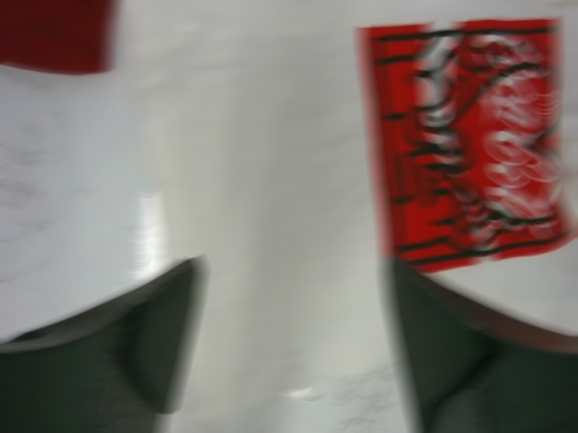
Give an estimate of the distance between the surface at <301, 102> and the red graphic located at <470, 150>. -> Approximately 7.7 inches
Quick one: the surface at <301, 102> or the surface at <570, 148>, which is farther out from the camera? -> The surface at <570, 148>
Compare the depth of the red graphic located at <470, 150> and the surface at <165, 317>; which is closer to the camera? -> The surface at <165, 317>
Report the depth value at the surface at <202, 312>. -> Approximately 15.1 inches
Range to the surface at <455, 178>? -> Approximately 16.1 inches
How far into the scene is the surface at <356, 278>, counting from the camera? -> Approximately 16.2 inches
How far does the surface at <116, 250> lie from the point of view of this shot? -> Approximately 14.2 inches
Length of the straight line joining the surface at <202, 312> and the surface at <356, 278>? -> Approximately 6.7 inches
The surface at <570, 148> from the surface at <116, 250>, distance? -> Approximately 20.9 inches
